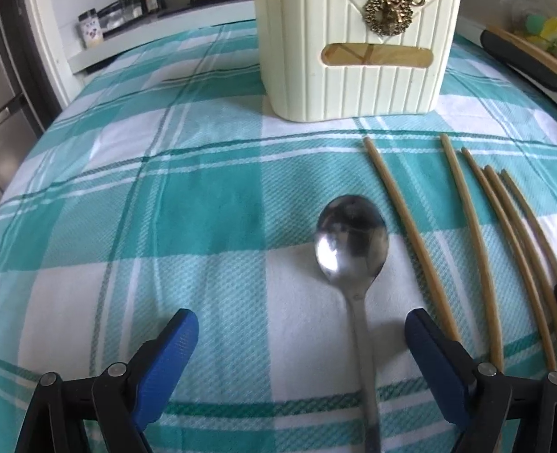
[INFO] the cream utensil holder located at (357, 37) depth (millimetres): 153
[INFO] direct distance the steel spoon located at (354, 248)–the cream utensil holder located at (357, 37) (millimetres): 148
[INFO] the steel spoon located at (354, 248) range from camera (millimetres): 117
